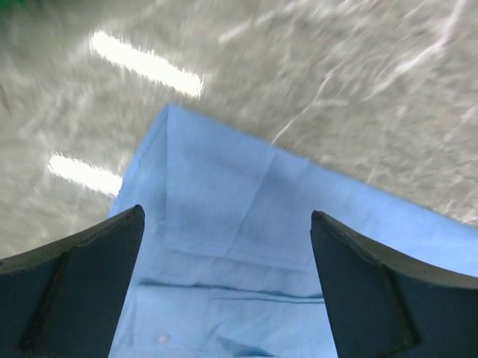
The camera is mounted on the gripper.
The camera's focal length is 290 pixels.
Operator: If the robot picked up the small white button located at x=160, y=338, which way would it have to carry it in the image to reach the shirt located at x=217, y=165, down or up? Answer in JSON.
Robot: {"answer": "up"}
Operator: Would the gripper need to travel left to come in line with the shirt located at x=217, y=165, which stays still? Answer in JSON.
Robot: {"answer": true}
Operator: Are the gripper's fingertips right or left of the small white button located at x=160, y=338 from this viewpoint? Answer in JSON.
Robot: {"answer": "right"}
